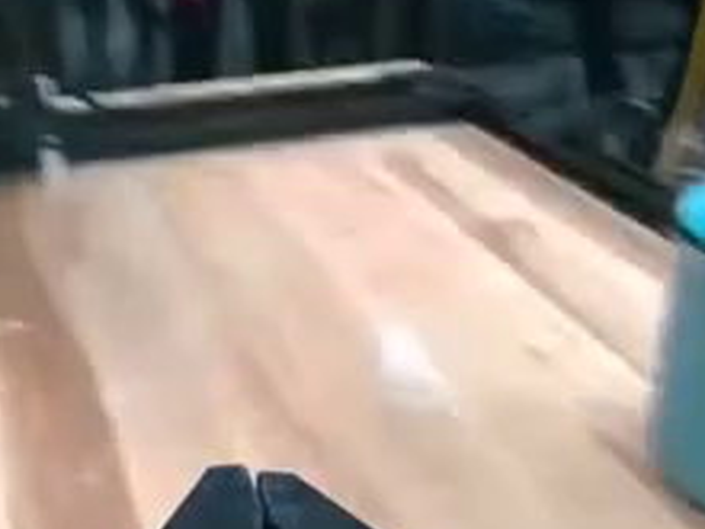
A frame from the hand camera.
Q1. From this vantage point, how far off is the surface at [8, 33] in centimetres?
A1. 66.7cm

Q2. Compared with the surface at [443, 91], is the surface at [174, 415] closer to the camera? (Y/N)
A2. Y

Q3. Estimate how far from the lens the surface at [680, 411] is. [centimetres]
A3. 38.4cm

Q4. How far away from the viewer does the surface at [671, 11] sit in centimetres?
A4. 281.9cm

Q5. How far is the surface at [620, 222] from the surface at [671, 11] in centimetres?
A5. 235.9cm

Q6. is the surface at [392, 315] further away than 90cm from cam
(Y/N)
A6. N

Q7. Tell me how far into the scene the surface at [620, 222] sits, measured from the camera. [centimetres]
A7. 62.7cm

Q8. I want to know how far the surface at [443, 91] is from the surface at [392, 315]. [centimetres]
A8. 35.0cm

